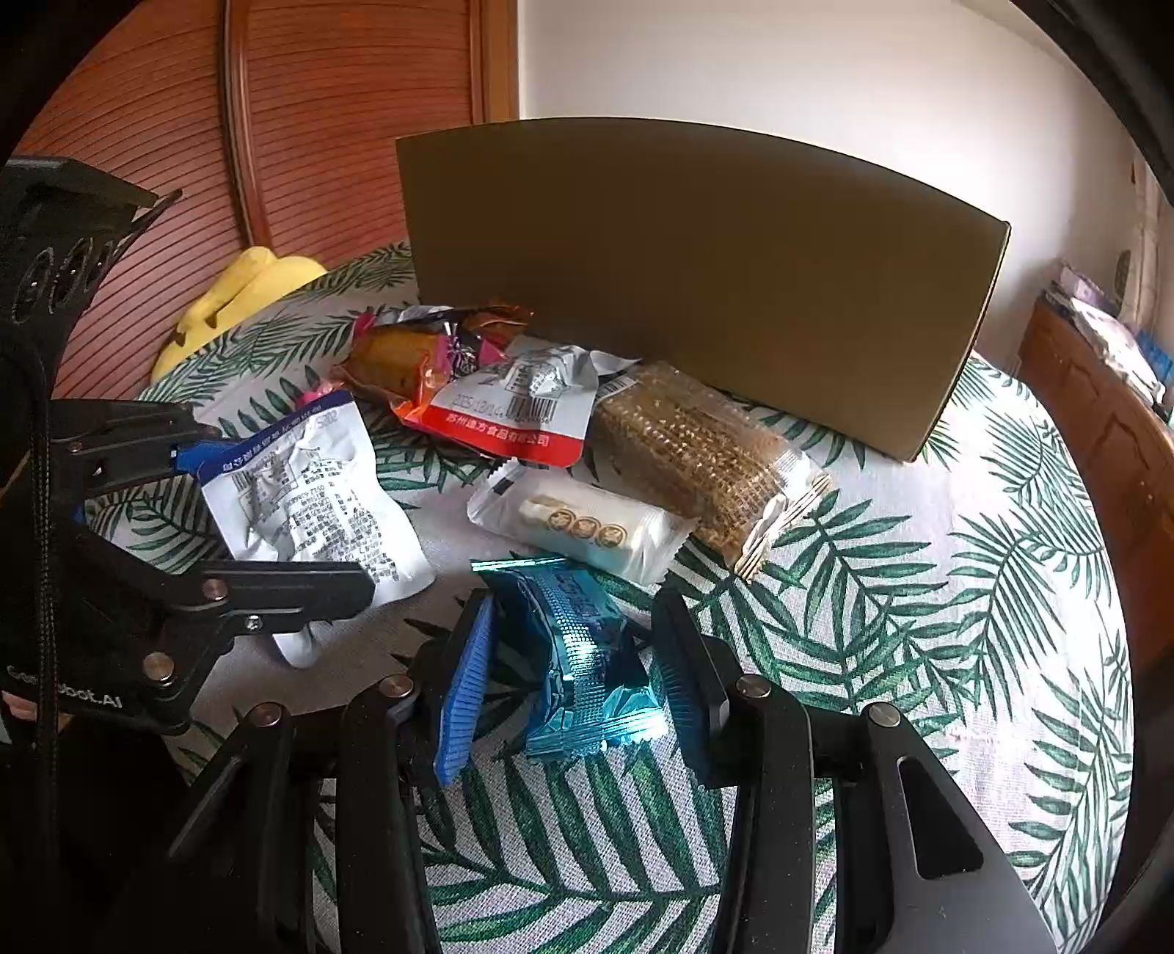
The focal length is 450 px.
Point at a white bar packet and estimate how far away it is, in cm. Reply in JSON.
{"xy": [629, 538], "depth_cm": 12.6}
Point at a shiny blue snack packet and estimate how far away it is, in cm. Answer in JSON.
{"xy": [596, 700], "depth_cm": 9.6}
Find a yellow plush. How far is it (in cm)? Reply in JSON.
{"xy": [258, 276], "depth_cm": 53.2}
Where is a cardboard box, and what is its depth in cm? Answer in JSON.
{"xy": [805, 279], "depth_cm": 14.7}
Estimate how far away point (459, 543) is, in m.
0.145
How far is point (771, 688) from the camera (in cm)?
7.4
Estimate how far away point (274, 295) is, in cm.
53.9
